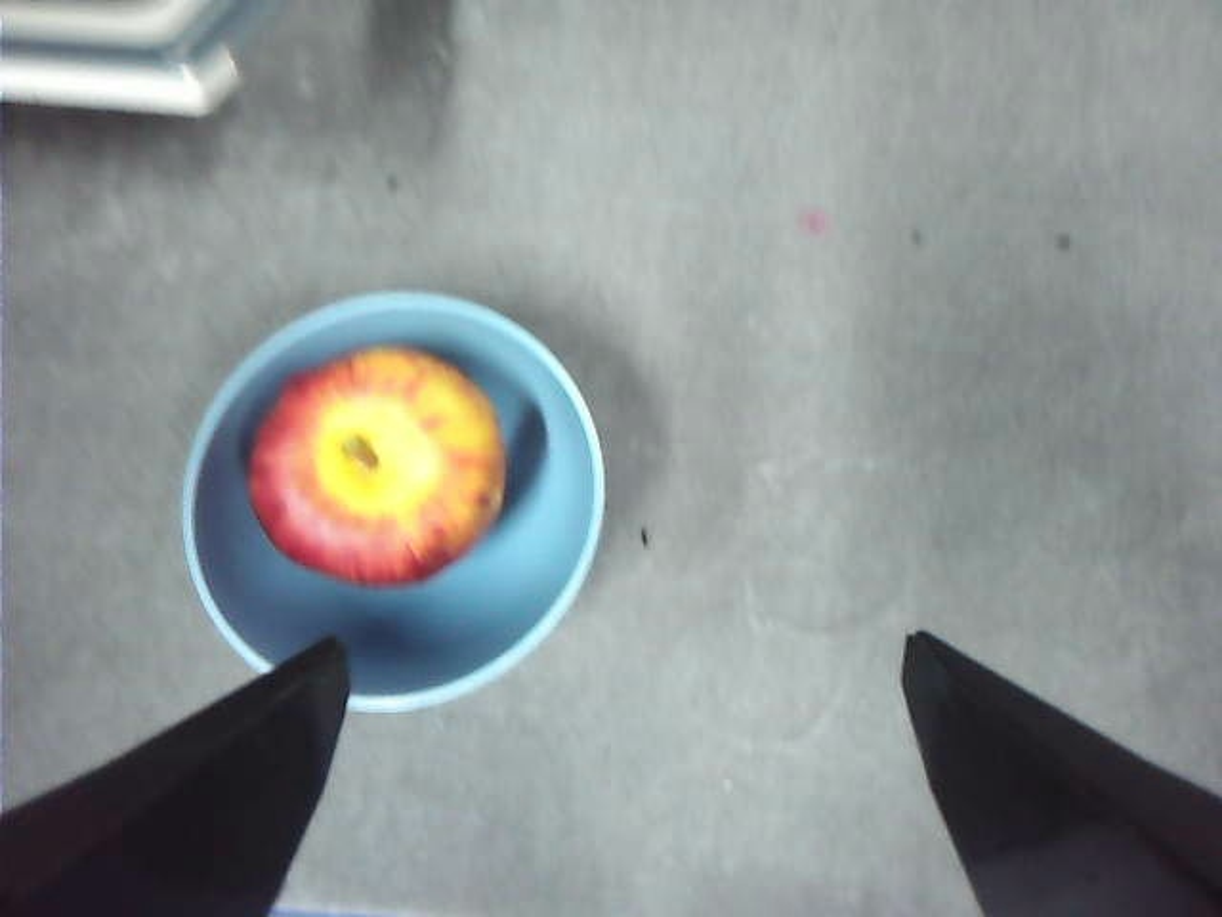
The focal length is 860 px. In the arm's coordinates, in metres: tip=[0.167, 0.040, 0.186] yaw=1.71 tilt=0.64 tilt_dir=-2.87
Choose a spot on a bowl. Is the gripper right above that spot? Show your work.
Bowl: pixel (535, 574)
Going straight down, the gripper lands at: (674, 675)
Offset right in the image ≈ -0.041 m
Offset up in the image ≈ 0.029 m
Image right, in the arm's axes = (cos(yaw), sin(yaw)) = (cos(1.71), sin(1.71)) = (-0.139, 0.990)
Image up, in the arm's axes = (-sin(yaw), cos(yaw)) = (-0.990, -0.139)
Move = offset right * image right + offset up * image up = -0.041 * (-0.139, 0.990) + 0.029 * (-0.990, -0.139) = (-0.023, -0.045) m
New position = tip + move = (0.167, 0.040) + (-0.023, -0.045) = (0.144, -0.005) m
Length of the move = sqrt((-0.023)^2 + (-0.045)^2) = 0.051 m
Lined up (within 0.02 m)? 0.051 >= 0.02, so no
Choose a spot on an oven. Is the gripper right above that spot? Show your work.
Oven: pixel (115, 67)
Going straight down, the gripper lands at: (674, 675)
Offset right in the image ≈ -0.143 m
Offset up in the image ≈ 0.153 m
Image right, in the arm's axes = (cos(yaw), sin(yaw)) = (cos(1.71), sin(1.71)) = (-0.139, 0.990)
Image up, in the arm's axes = (-sin(yaw), cos(yaw)) = (-0.990, -0.139)
Move = offset right * image right + offset up * image up = -0.143 * (-0.139, 0.990) + 0.153 * (-0.990, -0.139) = (-0.132, -0.163) m
New position = tip + move = (0.167, 0.040) + (-0.132, -0.163) = (0.035, -0.123) m
Length of the move = sqrt((-0.132)^2 + (-0.163)^2) = 0.210 m
Lined up (within 0.02 m)? 0.210 >= 0.02, so no
